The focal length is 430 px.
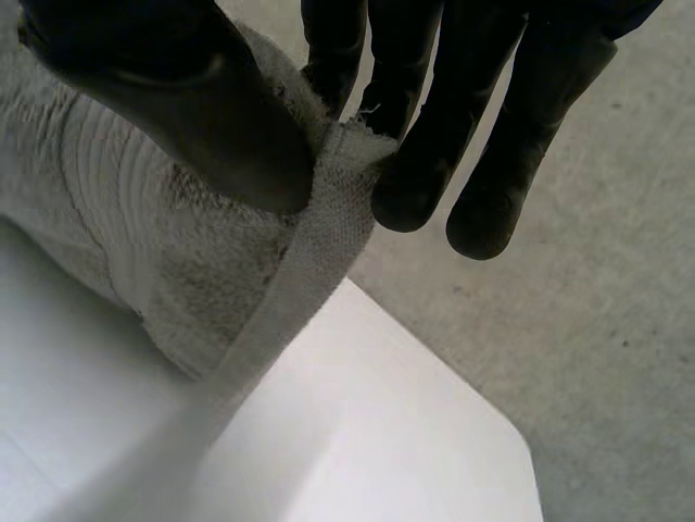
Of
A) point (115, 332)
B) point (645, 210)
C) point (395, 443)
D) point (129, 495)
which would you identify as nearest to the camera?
point (129, 495)

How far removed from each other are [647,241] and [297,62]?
1.948 ft

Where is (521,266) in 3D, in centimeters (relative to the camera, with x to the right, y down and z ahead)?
(27.1, 1.5, 65.0)

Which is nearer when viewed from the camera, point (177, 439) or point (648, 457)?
point (177, 439)

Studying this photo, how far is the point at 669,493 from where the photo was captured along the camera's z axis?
0.637 meters

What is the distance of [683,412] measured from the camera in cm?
61.4

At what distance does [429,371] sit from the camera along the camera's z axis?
63.9 centimetres

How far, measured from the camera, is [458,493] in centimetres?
43.6

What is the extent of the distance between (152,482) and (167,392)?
6.7 centimetres

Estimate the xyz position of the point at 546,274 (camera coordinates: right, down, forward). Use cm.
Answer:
(30.5, 2.6, 64.1)

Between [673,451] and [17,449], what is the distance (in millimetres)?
794

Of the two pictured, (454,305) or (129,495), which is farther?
(454,305)

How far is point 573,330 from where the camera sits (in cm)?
64.2

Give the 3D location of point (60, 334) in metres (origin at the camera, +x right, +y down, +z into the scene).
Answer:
(-0.189, 0.051, 0.283)

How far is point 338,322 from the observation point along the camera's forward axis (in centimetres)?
57.3

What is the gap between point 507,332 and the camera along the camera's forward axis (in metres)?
0.672

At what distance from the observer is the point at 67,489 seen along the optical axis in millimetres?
217

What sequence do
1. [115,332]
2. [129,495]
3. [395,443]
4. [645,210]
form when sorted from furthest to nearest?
[645,210] > [395,443] > [115,332] > [129,495]

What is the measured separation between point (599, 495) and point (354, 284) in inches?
20.10

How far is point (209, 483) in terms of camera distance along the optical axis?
0.884 feet

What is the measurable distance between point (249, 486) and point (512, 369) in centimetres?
51.5

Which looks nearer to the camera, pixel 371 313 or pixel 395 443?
pixel 395 443

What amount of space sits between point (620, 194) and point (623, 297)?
0.489 feet
